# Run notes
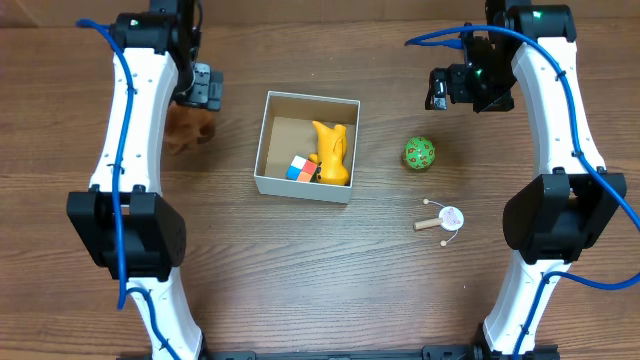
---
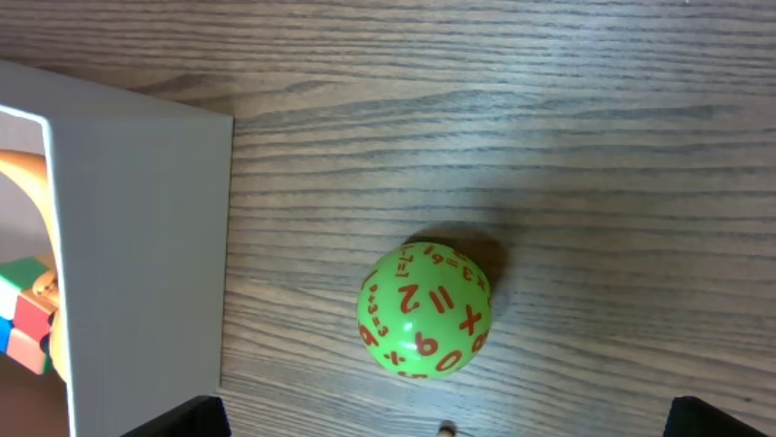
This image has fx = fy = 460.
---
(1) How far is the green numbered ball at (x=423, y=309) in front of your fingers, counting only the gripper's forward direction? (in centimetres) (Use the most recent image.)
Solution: 9.6
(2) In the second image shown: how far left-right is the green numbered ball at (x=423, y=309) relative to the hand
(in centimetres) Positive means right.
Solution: -0.7
